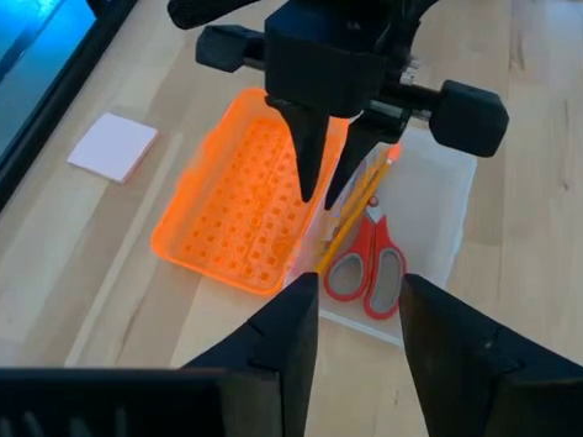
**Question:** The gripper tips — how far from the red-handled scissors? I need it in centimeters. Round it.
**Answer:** 28 cm

